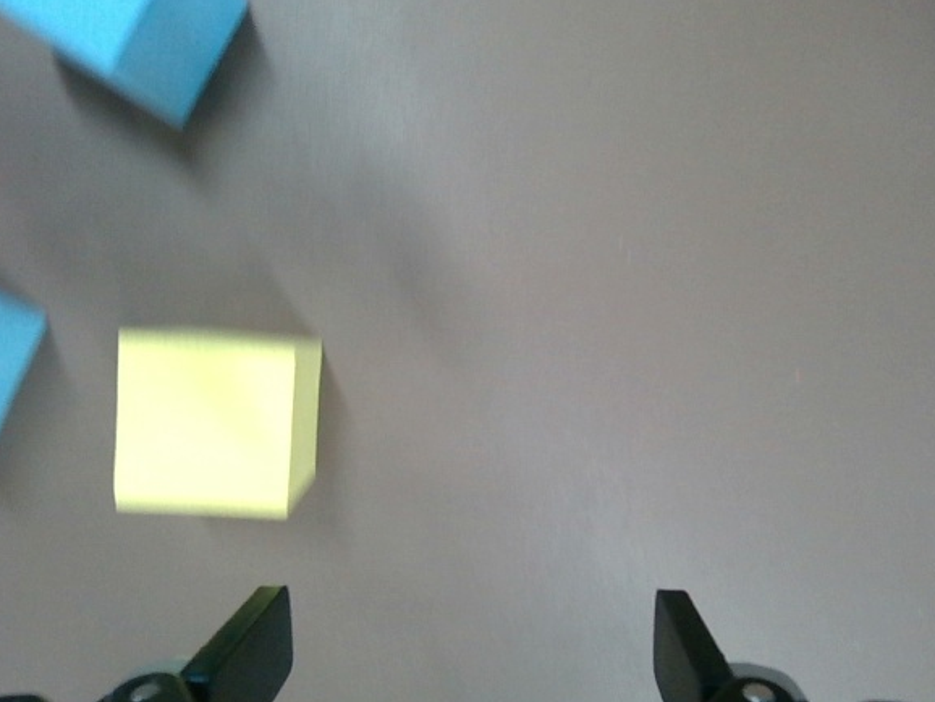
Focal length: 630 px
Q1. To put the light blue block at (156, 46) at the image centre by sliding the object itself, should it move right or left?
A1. right

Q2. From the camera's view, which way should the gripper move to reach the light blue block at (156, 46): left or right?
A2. left

